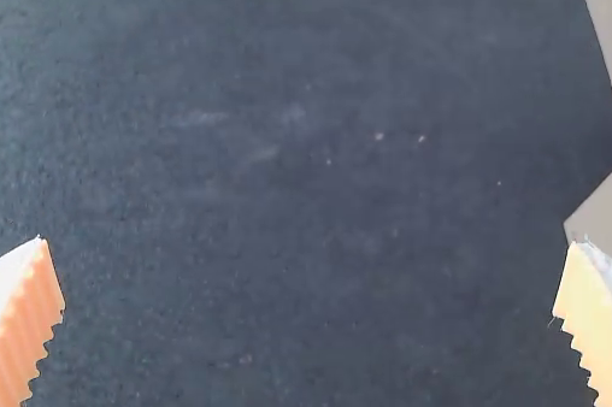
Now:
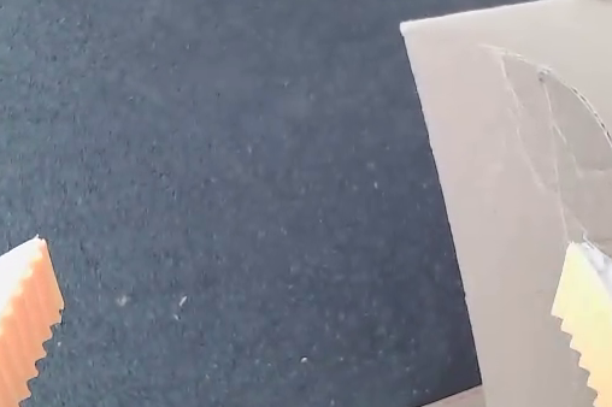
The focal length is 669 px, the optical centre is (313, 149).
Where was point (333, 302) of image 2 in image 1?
[516, 150]
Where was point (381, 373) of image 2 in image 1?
[547, 199]
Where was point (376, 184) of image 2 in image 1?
[540, 86]
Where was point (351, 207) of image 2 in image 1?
[525, 96]
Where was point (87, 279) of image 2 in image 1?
[353, 122]
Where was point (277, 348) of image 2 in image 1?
[482, 174]
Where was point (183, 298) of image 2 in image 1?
[421, 137]
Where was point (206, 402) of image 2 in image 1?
[434, 206]
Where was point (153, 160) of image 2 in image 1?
[401, 56]
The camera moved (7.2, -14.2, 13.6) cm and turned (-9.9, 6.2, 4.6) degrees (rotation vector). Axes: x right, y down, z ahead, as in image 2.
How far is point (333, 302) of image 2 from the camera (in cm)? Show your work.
Match in image 1: (516, 150)
Lens distortion: too large to triangulate
Depth by eye ≈ 27.3 cm
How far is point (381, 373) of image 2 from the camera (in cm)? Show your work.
Match in image 1: (547, 199)
Lens distortion: too large to triangulate
Depth by eye ≈ 26.6 cm
